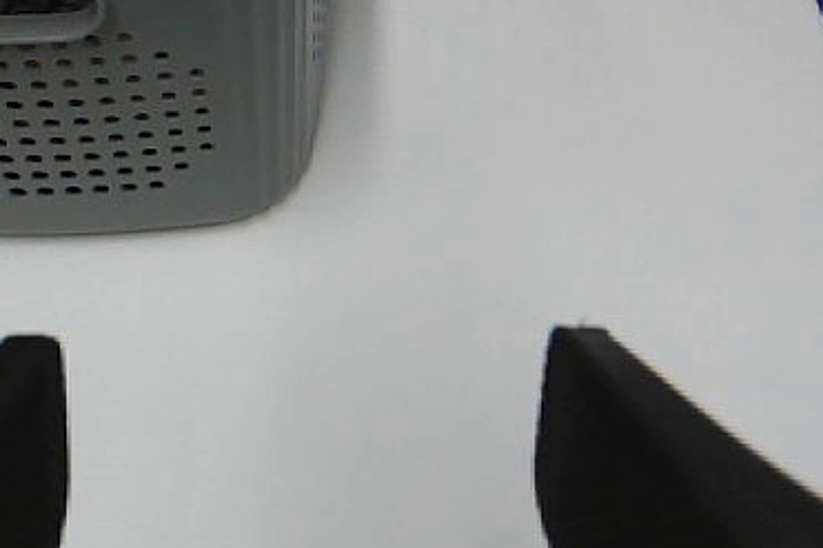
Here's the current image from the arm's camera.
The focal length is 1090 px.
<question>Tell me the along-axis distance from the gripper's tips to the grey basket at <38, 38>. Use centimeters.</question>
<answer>about 21.8cm</answer>
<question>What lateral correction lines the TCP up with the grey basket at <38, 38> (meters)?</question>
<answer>0.075m to the left</answer>
